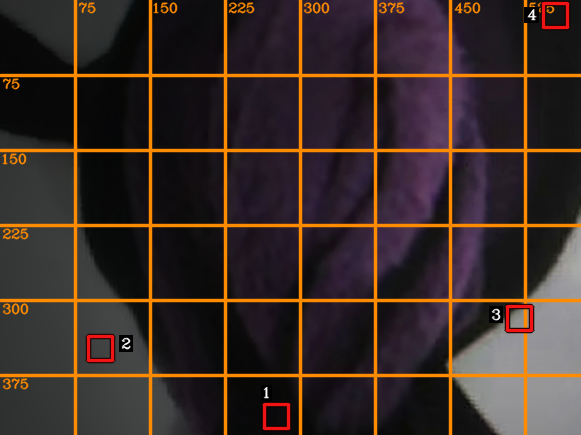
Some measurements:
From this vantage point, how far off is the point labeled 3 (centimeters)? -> 14.8
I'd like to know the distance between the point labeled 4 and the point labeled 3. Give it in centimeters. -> 4.9
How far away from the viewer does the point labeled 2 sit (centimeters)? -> 16.3
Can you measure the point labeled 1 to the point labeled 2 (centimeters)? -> 7.2
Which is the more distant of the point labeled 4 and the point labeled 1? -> point labeled 4
